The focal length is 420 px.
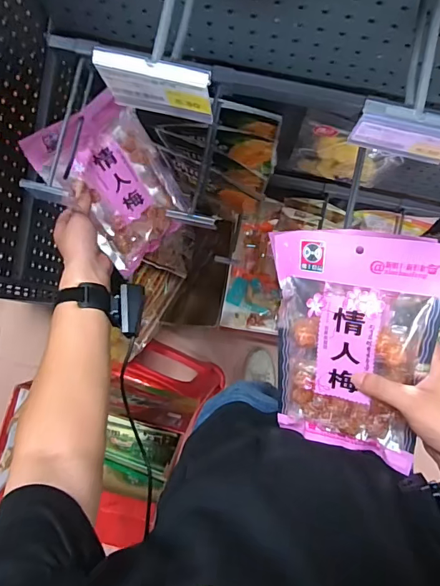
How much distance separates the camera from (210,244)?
1256 mm

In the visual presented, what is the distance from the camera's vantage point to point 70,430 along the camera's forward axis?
17.73 inches

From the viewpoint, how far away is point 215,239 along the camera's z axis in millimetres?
1251

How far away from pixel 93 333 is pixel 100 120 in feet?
1.021

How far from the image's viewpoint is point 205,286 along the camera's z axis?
4.278 ft

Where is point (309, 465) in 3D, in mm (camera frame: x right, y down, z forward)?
(93, 179, 418)

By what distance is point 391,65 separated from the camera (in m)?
0.514

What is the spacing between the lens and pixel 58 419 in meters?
0.453

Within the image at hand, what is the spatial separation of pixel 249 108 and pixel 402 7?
0.728 feet

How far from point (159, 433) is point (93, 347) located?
421 millimetres

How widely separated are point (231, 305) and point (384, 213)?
55.5 cm

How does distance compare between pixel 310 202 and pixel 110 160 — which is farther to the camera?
pixel 310 202

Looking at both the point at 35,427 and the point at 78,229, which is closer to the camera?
the point at 35,427

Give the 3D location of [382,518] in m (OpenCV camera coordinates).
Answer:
(0.145, 0.201, 0.349)

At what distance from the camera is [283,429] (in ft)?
1.666

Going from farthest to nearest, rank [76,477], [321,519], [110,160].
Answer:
[110,160] > [76,477] > [321,519]

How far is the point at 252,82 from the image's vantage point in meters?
0.600

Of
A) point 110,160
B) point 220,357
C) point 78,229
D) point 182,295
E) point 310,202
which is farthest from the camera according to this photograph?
point 220,357

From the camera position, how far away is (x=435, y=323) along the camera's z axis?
38.6 cm

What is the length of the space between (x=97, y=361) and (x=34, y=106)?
18.93 inches

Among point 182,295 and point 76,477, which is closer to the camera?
point 76,477

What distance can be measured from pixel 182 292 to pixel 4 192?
64.5cm

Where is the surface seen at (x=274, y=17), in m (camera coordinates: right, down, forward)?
(0.062, -0.297, 0.491)
